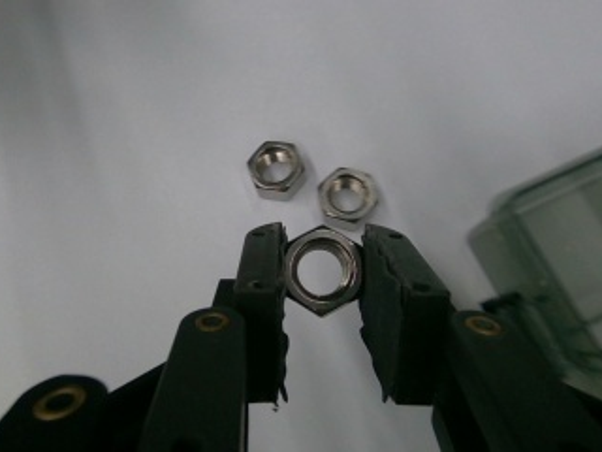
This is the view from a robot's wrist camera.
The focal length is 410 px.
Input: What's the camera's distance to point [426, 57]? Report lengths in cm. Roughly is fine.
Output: 18cm.
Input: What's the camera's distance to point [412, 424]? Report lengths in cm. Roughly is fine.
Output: 14cm.
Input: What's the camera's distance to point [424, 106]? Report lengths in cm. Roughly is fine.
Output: 18cm.
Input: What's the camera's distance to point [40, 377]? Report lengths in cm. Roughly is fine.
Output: 16cm.
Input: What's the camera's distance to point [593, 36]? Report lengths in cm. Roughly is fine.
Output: 18cm.
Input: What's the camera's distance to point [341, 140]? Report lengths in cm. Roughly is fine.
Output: 17cm.
